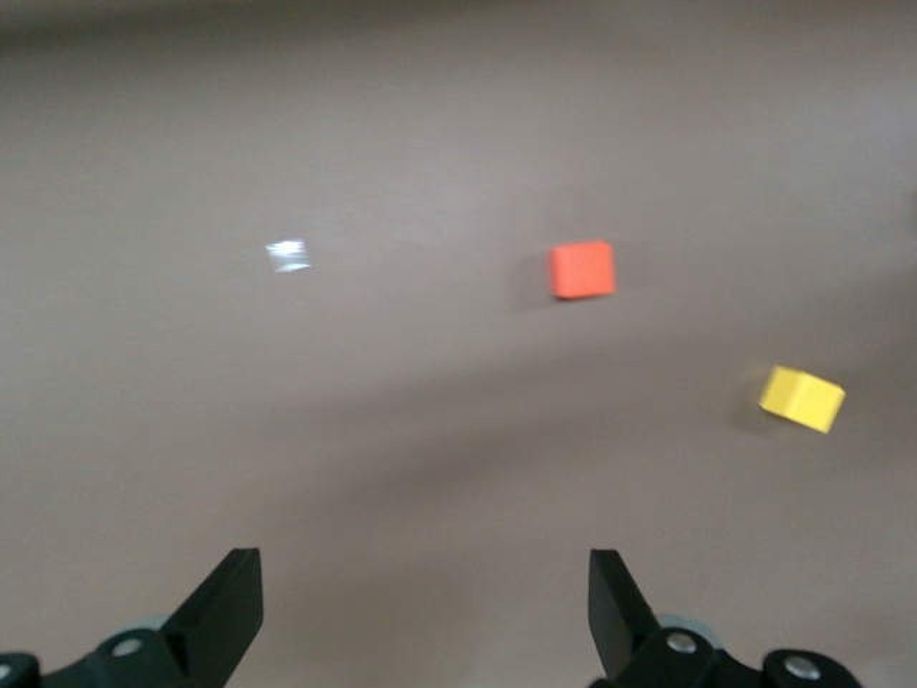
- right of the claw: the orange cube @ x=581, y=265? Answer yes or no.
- yes
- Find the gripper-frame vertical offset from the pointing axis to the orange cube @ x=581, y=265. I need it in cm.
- up by 11 cm
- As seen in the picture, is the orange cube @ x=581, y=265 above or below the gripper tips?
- above
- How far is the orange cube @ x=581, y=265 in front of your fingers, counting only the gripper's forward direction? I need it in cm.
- approximately 39 cm
